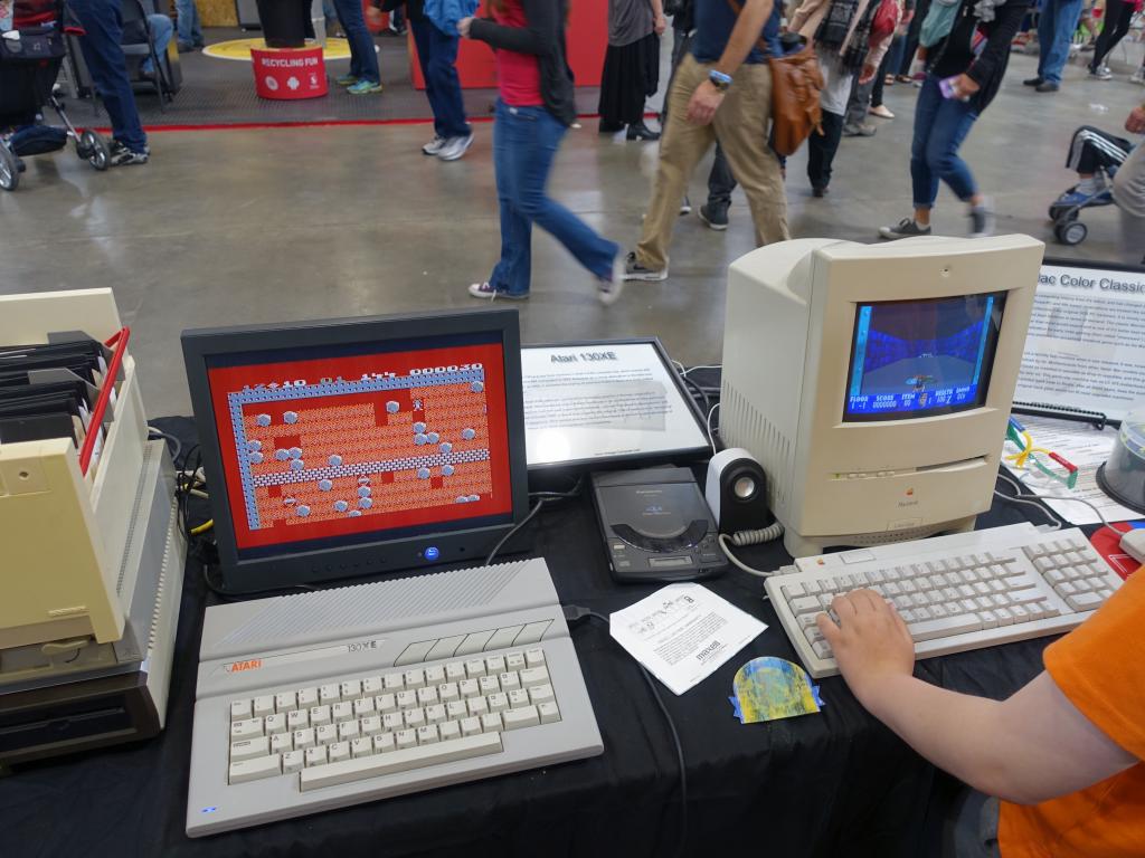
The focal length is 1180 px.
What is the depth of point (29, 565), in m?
0.934
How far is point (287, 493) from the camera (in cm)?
116.3
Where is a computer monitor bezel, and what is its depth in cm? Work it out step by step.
Position in the image: (380, 545)
Edges: (208, 477), (521, 409)
Apparent span = √((521 − 208)² + (477 − 409)²) = 320 px
Physical span ≈ 31.6 cm
Distance = focal length × physical span / apparent span = 1180 × 31.6 / 320 = 116.5 cm
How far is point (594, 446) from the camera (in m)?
1.379
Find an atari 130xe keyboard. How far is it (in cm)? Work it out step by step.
Position in the image: (382, 694)
Edges: (194, 734), (575, 652)
Apparent span = √((575 − 194)² + (734 − 652)²) = 390 px
Physical span ≈ 34.6 cm
Distance = focal length × physical span / apparent span = 1180 × 34.6 / 390 = 104.7 cm
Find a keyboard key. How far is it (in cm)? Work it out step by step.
Position in the image: (399, 761)
Edges: (299, 781), (498, 741)
Apparent span = √((498 − 299)² + (781 − 741)²) = 203 px
Physical span ≈ 17.1 cm
Distance = focal length × physical span / apparent span = 1180 × 17.1 / 203 = 99.4 cm
